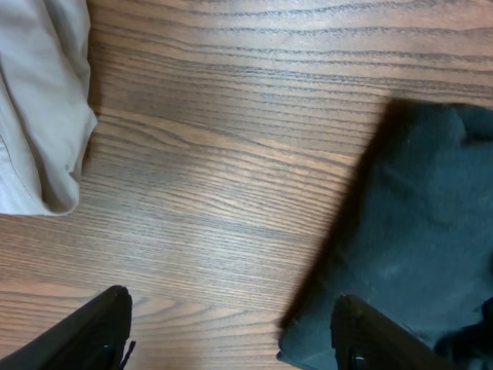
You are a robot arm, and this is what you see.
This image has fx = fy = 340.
Report the cloth at [1, 119]'s offset above or below the gripper's aim line in the gripper's own frame. [millimetres] Use signs: + is up.

25

If the hand keeps moving straight where it points, how far until the fingertips are level with the dark fabric at [462, 196], in millimetres?

135

What side-to-side motion aligns the claw with the cloth at [1, 119], in millimetres? Count left as positive.

127

